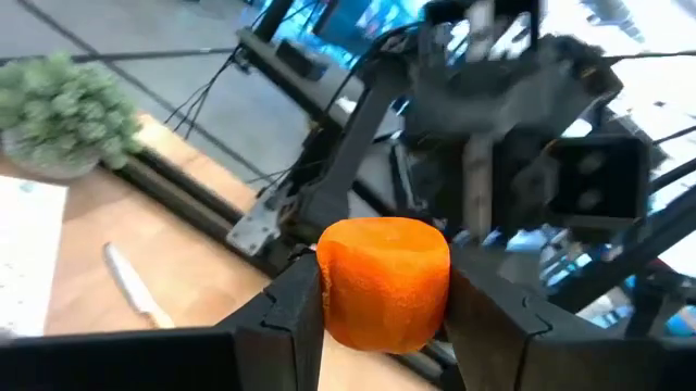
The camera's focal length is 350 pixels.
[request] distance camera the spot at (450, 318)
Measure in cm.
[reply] 9.2 centimeters.
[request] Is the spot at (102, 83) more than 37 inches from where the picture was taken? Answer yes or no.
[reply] No.
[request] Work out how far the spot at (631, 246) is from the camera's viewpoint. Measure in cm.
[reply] 45.7 centimeters.
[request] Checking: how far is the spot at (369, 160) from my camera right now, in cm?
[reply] 100.8 centimeters.
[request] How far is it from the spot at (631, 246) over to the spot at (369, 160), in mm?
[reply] 658 millimeters.
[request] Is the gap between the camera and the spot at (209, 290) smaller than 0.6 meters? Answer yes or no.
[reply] Yes.
